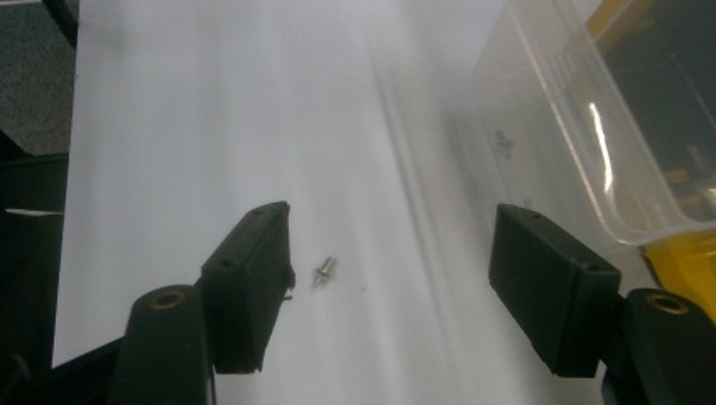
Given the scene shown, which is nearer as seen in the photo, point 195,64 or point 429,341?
point 429,341

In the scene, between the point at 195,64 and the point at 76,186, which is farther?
the point at 195,64

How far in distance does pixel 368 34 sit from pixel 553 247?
0.690 feet

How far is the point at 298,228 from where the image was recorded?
0.194 meters

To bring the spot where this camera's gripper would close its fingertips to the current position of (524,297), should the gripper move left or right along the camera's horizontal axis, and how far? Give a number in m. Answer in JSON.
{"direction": "right", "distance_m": 0.029}

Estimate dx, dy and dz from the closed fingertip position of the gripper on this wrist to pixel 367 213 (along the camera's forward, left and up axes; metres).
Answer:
(0.087, 0.003, 0.000)

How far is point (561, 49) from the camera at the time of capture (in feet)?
0.395

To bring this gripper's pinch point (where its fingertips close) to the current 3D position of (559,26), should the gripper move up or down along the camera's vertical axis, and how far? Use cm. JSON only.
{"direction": "up", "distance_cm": 6.5}

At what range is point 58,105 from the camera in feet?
3.176

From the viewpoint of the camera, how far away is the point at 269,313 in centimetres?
7.7

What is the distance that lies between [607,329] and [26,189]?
433 mm

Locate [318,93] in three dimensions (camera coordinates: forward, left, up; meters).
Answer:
(0.224, 0.024, 0.066)

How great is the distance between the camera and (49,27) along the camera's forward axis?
1.046m

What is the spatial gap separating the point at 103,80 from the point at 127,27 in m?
0.041

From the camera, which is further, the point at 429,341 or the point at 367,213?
the point at 367,213

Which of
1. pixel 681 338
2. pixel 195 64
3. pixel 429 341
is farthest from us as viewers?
pixel 195 64

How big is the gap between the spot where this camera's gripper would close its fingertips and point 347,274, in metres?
0.082

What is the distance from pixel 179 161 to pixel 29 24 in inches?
50.47

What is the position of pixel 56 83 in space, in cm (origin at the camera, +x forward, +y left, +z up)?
(99.0, 81.7, 32.3)

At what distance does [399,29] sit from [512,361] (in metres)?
0.212

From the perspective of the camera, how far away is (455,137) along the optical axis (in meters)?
0.221

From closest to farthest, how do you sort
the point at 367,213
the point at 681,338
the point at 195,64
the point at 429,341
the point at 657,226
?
the point at 681,338 < the point at 657,226 < the point at 429,341 < the point at 367,213 < the point at 195,64

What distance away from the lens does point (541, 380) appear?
0.584 feet

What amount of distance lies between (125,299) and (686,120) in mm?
283

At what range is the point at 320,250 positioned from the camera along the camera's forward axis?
0.626 ft

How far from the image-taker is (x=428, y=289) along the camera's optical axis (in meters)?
0.188

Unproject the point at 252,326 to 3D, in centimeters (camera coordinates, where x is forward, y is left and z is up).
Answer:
(6.9, 2.0, -2.3)
